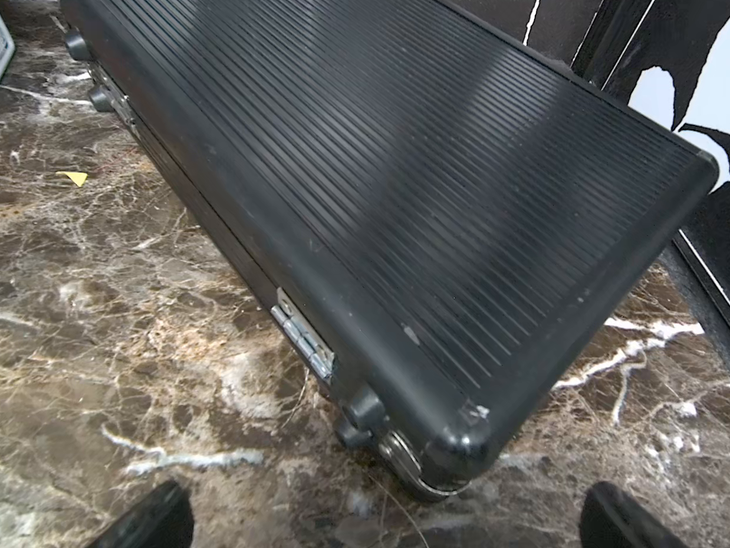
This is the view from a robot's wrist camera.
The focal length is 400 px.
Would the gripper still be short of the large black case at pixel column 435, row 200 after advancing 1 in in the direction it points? Yes.
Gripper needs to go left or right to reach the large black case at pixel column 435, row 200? Right!
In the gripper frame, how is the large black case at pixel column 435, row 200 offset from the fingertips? 0.8 in right, 1.7 in up and 3.3 in forward.
